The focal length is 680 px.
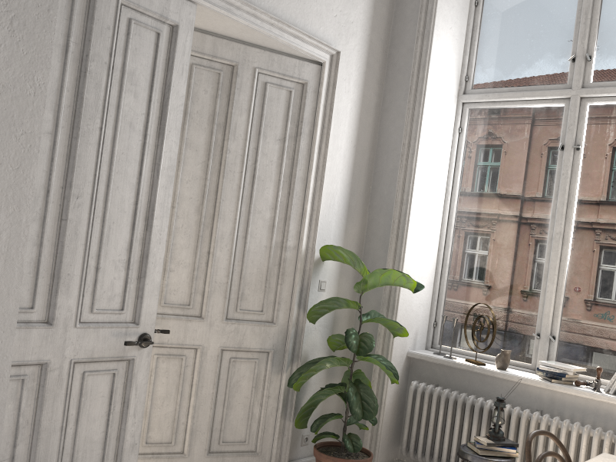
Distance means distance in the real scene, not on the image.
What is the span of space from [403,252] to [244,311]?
123 cm

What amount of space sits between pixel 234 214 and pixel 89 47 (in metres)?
1.41

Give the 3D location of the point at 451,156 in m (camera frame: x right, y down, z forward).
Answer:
(1.09, -0.56, 5.18)

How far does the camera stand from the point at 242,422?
438cm

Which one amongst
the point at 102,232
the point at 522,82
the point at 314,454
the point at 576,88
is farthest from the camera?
the point at 522,82

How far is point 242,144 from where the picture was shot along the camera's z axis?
4302 millimetres

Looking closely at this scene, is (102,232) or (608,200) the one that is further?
(608,200)

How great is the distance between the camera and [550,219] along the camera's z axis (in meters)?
4.67

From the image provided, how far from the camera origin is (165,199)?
366 centimetres

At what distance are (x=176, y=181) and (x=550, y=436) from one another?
2513 mm

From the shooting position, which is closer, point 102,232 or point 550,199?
point 102,232

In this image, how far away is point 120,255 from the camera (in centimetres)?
349

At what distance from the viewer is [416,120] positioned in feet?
15.9

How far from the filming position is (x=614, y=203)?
4.43 meters

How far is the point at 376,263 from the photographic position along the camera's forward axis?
16.3 feet

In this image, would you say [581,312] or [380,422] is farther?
[380,422]

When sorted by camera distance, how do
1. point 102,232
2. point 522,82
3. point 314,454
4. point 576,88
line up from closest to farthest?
point 102,232 → point 314,454 → point 576,88 → point 522,82

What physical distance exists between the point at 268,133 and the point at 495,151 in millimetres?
1743

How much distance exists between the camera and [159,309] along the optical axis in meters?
4.11

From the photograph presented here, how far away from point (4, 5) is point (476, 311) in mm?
3588

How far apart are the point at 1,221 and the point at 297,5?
2.28m

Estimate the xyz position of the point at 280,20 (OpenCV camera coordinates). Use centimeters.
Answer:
(-17, -126, 412)

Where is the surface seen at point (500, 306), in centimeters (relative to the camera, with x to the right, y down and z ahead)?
(138, 54, 484)
